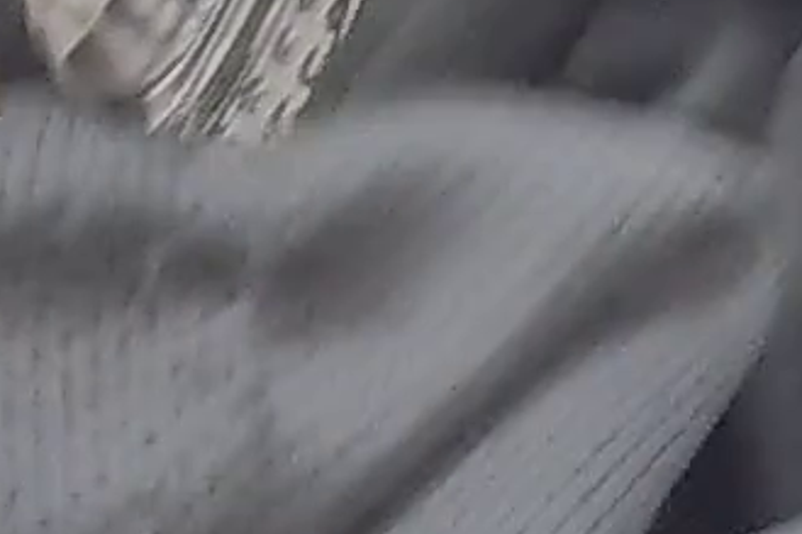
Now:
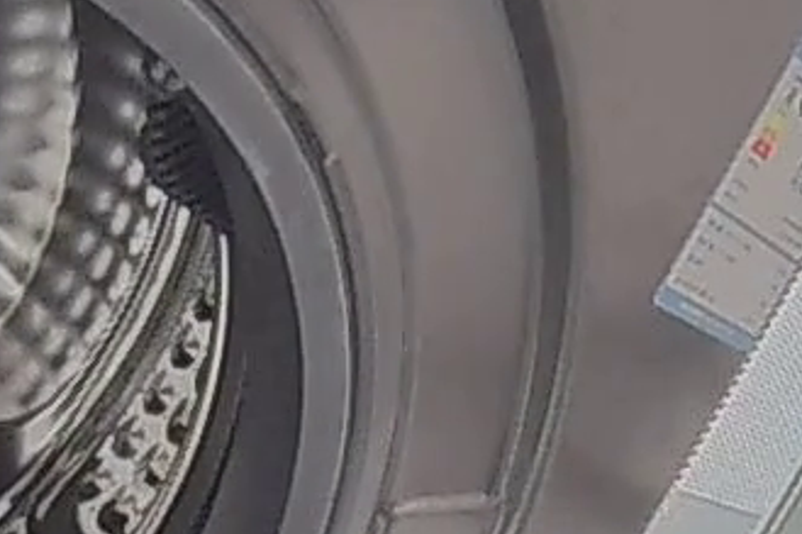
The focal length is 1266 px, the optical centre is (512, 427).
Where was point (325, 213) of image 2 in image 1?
out of view
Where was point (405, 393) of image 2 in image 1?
out of view
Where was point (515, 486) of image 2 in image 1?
hidden
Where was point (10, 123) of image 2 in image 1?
out of view
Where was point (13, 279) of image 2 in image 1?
out of view
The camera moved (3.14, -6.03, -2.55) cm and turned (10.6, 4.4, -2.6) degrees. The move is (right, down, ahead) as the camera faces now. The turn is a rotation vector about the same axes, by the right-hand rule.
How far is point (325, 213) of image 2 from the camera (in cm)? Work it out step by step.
Same point in image 1: out of view, so can't triangulate
Estimated depth ≈ 31.5 cm
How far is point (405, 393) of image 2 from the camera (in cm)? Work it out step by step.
Same point in image 1: out of view, so can't triangulate
Estimated depth ≈ 37.2 cm
